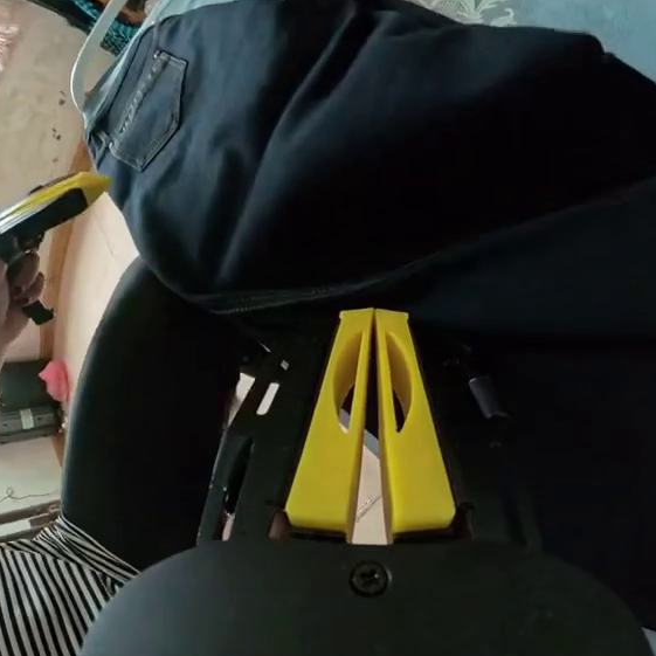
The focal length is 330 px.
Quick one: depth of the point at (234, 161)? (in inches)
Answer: The camera is 10.6 in from the point at (234, 161).
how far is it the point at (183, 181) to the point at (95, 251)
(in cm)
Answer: That's roughly 248.4 cm.
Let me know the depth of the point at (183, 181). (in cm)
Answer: It's 31.5 cm away.
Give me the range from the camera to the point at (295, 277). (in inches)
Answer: Depth: 9.9 in.
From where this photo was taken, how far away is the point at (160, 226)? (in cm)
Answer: 33.9 cm.
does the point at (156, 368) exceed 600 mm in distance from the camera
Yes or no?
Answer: no
